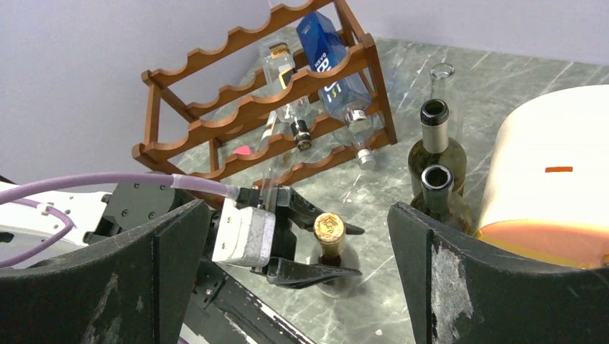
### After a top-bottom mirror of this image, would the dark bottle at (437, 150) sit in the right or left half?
right

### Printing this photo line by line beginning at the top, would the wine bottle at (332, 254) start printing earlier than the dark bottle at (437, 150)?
no

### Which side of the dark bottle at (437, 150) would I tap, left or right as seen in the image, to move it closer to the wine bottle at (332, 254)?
right

